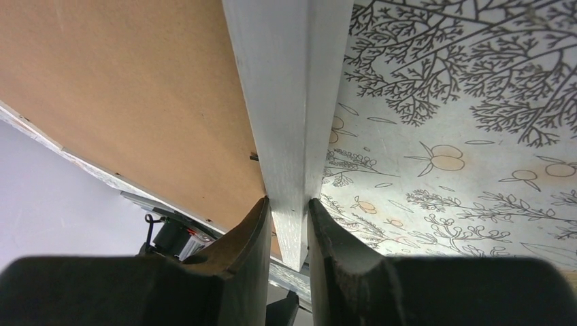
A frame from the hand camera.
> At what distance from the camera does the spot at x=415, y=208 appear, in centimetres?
14.3
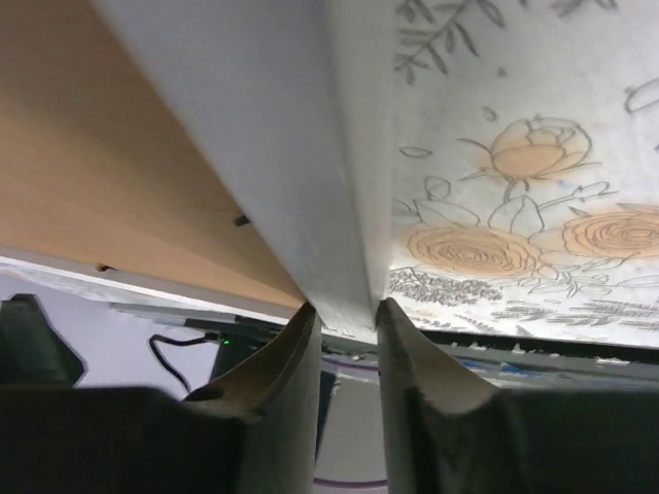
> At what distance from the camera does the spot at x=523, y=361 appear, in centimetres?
28.0
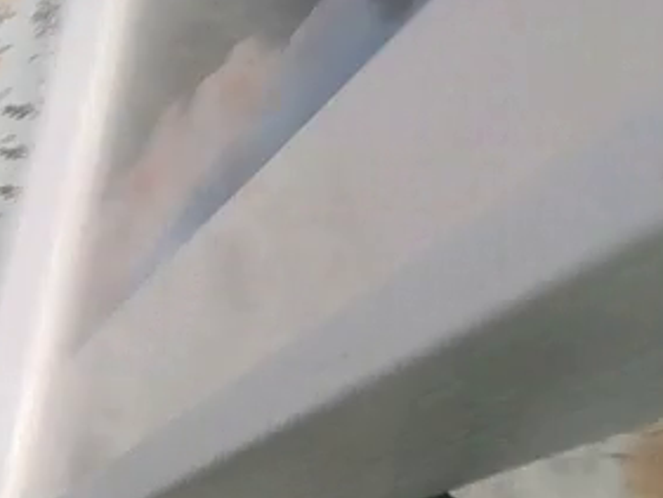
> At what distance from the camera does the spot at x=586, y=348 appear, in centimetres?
9.7
